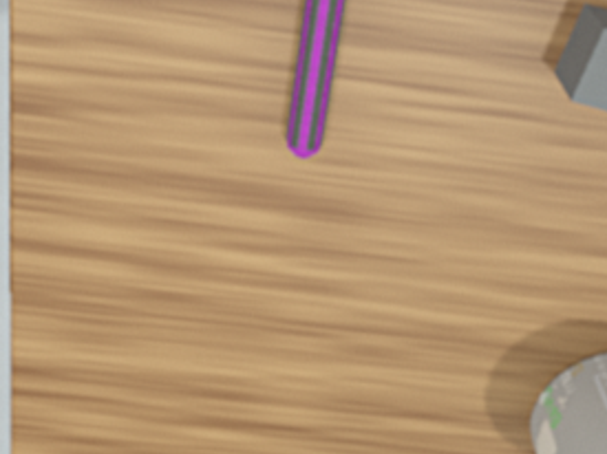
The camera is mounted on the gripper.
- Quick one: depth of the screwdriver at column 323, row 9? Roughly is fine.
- about 367mm
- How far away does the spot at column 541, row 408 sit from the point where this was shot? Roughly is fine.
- about 458mm
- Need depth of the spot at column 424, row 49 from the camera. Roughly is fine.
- about 388mm
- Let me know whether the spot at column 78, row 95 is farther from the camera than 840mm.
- no
